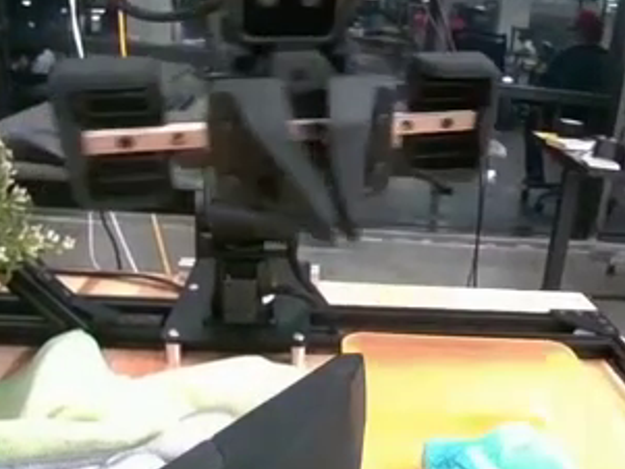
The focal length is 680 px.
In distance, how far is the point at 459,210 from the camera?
141.28 inches

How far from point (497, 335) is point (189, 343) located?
0.963 ft

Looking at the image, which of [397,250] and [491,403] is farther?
[397,250]

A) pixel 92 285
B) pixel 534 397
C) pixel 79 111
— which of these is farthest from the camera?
pixel 92 285

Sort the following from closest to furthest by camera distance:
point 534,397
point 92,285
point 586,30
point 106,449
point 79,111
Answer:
1. point 79,111
2. point 106,449
3. point 534,397
4. point 92,285
5. point 586,30

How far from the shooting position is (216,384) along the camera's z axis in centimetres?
46.7

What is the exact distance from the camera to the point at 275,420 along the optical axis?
0.081m

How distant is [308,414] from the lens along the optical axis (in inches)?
3.20

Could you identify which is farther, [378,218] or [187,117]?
[378,218]

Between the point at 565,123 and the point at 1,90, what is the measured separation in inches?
106.59

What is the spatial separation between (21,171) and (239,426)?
930 millimetres

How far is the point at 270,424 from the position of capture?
3.13 inches

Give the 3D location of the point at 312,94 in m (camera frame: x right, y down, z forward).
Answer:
(0.002, -0.058, 0.290)

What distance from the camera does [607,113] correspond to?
3447 millimetres

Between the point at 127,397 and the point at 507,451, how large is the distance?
24.8 cm

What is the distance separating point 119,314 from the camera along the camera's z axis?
64.6 centimetres

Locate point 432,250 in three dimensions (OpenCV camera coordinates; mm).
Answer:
(619, 79, 3401)

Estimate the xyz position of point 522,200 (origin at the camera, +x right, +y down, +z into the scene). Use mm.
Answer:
(1148, -192, 3574)

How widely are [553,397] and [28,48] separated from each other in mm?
3543

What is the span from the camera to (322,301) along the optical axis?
66.8 cm

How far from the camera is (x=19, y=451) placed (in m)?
0.427

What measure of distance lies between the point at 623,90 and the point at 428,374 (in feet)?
11.106

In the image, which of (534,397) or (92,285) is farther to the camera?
(92,285)
